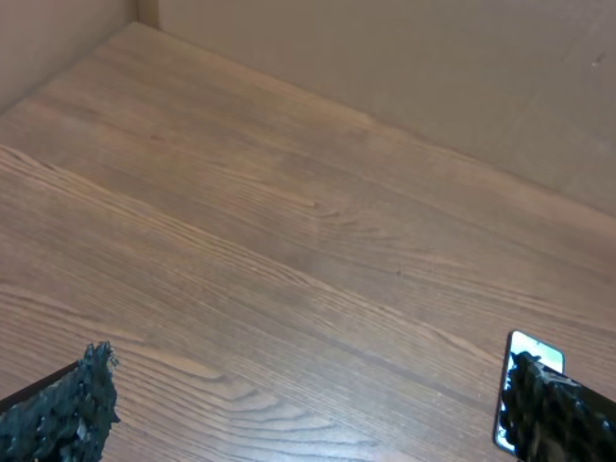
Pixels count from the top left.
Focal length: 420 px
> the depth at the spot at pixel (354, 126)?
approx. 75.5 centimetres
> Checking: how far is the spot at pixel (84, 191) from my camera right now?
approx. 56.4 centimetres
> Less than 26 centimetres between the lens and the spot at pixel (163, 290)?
no
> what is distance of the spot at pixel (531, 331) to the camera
approx. 57.1 centimetres
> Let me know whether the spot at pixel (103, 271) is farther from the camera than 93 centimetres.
no
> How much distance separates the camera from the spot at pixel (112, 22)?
approx. 77.2 centimetres
